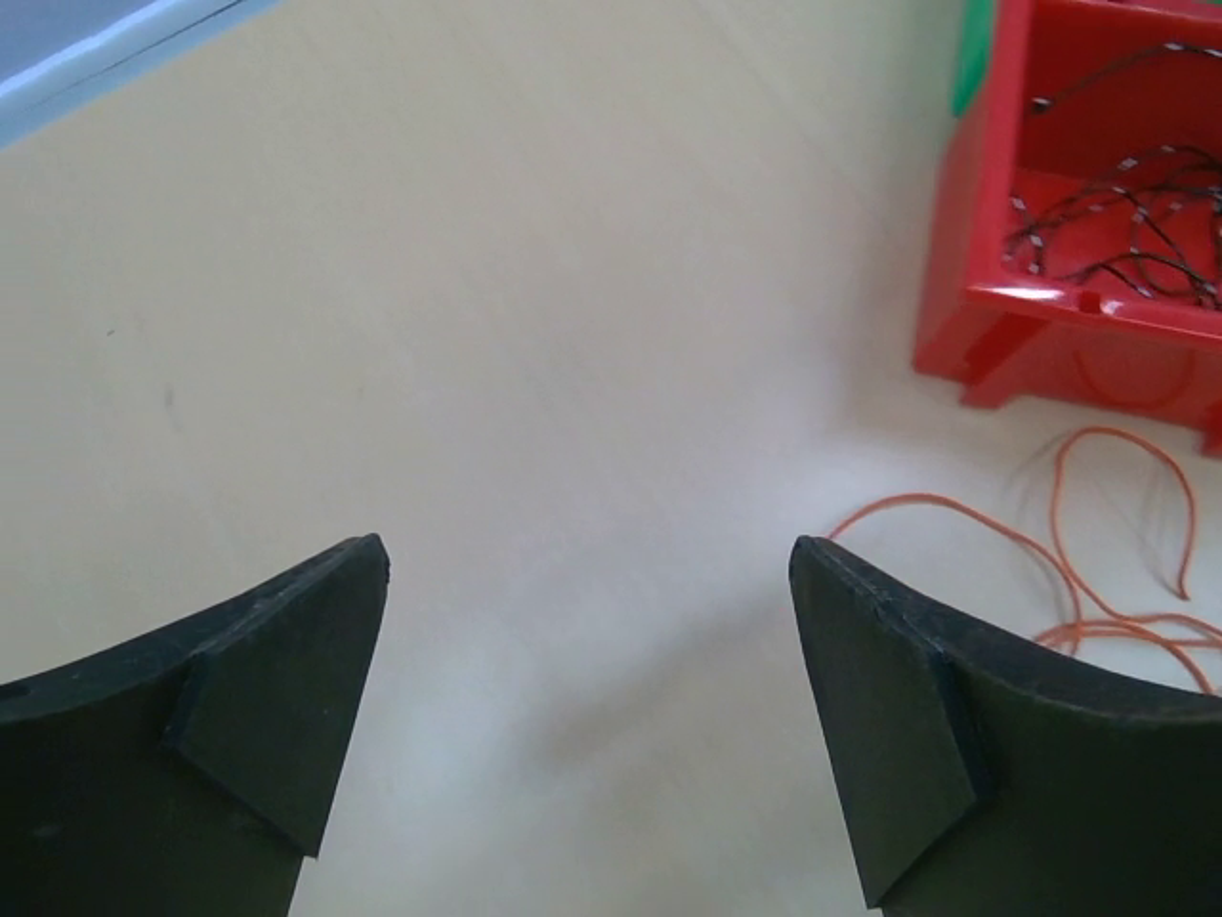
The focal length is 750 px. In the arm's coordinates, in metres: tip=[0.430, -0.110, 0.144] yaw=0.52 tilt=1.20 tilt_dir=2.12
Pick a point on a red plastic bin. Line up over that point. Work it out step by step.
Red plastic bin: at (1007, 333)
Spot straight below the gripper: (625, 621)
Offset right in the picture: about 0.127 m
Offset up in the picture: about 0.083 m
Picture right, in the arm's axes = (cos(yaw), sin(yaw)) = (cos(0.52), sin(0.52)) = (0.868, 0.497)
Picture up, in the arm's axes = (-sin(yaw), cos(yaw)) = (-0.497, 0.868)
Move = offset right * picture right + offset up * picture up = 0.127 * (0.868, 0.497) + 0.083 * (-0.497, 0.868) = (0.069, 0.135) m
Target = tip + move = (0.430, -0.110) + (0.069, 0.135) = (0.499, 0.025) m
Length of the move = sqrt(0.069^2 + 0.135^2) = 0.152 m
Lined up before the move (within 0.02 m)? 0.152 >= 0.02, so no
